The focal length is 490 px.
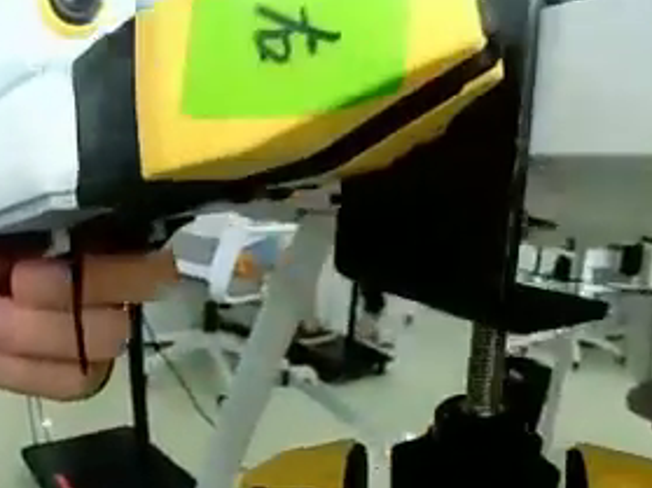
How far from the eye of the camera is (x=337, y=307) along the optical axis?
244.3 centimetres

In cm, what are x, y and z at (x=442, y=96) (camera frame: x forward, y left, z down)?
(6.7, -1.6, -2.1)

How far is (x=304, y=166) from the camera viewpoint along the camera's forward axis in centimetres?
8.2

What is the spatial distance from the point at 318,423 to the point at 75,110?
163.3 cm

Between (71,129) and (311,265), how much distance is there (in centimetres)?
64.3

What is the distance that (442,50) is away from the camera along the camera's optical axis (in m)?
0.057

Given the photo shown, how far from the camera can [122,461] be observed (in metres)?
1.016

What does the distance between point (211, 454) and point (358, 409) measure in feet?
3.376

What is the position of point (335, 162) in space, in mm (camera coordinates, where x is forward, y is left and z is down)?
(81, -1, -13)

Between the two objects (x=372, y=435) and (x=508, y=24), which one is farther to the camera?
(x=372, y=435)

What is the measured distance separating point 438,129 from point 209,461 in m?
0.840

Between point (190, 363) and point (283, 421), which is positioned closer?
point (283, 421)

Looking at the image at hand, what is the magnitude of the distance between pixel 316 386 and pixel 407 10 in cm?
192.2

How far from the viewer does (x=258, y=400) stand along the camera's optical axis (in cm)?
76.6

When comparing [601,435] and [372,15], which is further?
[601,435]

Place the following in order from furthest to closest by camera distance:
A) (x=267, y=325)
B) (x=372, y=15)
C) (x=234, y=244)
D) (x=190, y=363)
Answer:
(x=190, y=363) > (x=234, y=244) > (x=267, y=325) > (x=372, y=15)

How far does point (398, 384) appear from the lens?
6.716 ft

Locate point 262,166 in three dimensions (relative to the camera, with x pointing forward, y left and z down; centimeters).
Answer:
(7.3, 1.0, -1.1)

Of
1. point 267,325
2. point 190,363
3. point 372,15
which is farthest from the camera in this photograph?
point 190,363

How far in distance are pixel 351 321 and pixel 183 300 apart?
0.845m

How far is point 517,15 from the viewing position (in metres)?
0.064

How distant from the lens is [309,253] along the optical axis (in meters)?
0.715

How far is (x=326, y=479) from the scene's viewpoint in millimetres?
91
